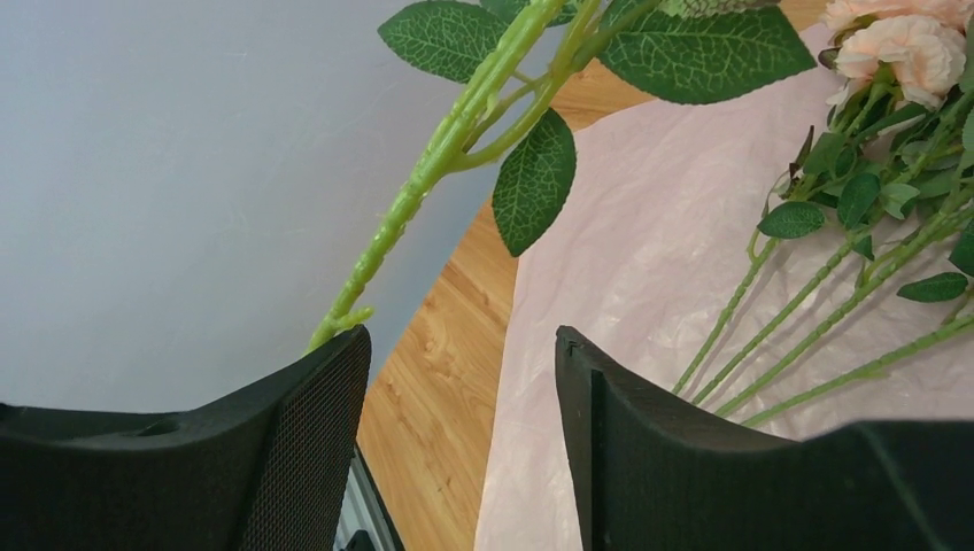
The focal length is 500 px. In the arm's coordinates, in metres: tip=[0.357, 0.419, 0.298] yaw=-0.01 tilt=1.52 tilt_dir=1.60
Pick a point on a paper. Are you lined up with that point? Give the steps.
Paper: pixel (631, 274)
Going straight down, the gripper lands at: (763, 491)
Error right in the picture ≈ -0.051 m
Error up in the picture ≈ 0.190 m
Picture right, in the arm's axes = (cos(yaw), sin(yaw)) = (cos(-0.01), sin(-0.01)) = (1.000, -0.010)
Picture up, in the arm's axes = (-sin(yaw), cos(yaw)) = (0.010, 1.000)
Move = error right × picture right + error up × picture up = -0.051 × (1.000, -0.010) + 0.190 × (0.010, 1.000) = (-0.049, 0.191) m
Target = tip + move = (0.357, 0.419) + (-0.049, 0.191) = (0.308, 0.610) m
Length of the move = √((-0.049)² + 0.191²) = 0.197 m
Lined up (within 0.02 m)? 0.197 ≥ 0.02, so no
